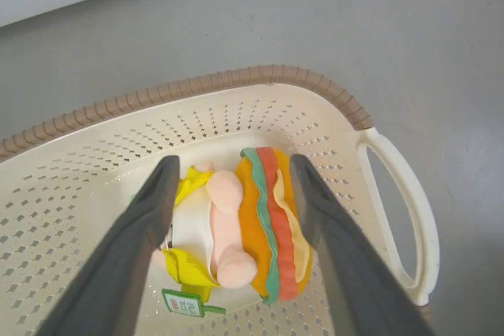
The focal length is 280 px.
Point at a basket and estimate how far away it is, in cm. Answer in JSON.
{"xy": [31, 200], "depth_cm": 23.4}
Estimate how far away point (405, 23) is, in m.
0.346
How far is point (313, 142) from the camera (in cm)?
23.7
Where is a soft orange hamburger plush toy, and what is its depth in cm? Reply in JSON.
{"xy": [277, 245], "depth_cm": 23.1}
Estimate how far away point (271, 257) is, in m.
0.230
